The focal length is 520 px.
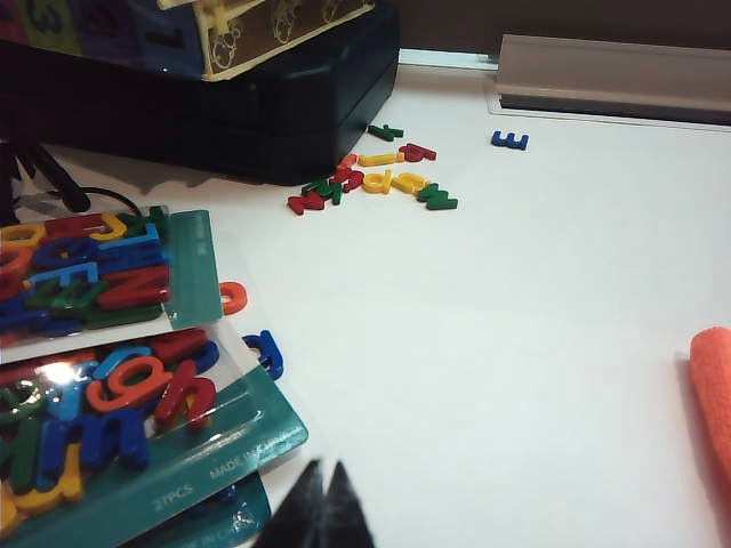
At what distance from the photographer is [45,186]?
1.296ft

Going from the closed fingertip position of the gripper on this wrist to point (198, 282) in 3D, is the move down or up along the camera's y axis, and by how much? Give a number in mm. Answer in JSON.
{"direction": "up", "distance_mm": 34}

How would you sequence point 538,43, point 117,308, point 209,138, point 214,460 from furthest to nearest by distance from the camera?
point 538,43 → point 209,138 → point 117,308 → point 214,460

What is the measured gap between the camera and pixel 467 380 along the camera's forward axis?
0.266 metres

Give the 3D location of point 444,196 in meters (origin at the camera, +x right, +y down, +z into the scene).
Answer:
(0.054, -0.061, 0.404)

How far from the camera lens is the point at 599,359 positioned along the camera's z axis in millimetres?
281

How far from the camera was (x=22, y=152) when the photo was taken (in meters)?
0.352

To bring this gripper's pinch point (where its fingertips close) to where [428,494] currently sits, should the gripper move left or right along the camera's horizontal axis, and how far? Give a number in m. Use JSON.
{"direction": "right", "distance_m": 0.032}

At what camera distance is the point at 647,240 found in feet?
1.227

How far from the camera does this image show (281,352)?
277mm

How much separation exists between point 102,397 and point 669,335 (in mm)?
293

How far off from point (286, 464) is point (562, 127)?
0.450m

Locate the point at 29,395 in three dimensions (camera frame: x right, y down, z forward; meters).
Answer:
(-0.143, 0.050, 0.215)

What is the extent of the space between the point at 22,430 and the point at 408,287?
0.206 metres

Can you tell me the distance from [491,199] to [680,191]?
0.530ft

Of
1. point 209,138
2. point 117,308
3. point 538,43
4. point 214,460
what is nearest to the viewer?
point 214,460

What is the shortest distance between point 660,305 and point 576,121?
0.293m

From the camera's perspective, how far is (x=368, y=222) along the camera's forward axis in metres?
0.381

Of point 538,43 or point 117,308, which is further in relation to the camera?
point 538,43

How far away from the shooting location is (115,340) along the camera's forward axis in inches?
9.28

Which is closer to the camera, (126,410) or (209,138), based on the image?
(126,410)

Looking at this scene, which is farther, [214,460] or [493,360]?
[493,360]

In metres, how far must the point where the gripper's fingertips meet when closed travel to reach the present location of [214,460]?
0.127

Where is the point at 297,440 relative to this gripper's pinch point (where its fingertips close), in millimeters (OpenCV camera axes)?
(-23, 31, 122)

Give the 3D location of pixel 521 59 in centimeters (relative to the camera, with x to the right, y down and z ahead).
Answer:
(17.4, -25.6, 61.9)

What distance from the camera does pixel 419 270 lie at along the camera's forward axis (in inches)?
13.30

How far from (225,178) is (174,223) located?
10.9 centimetres
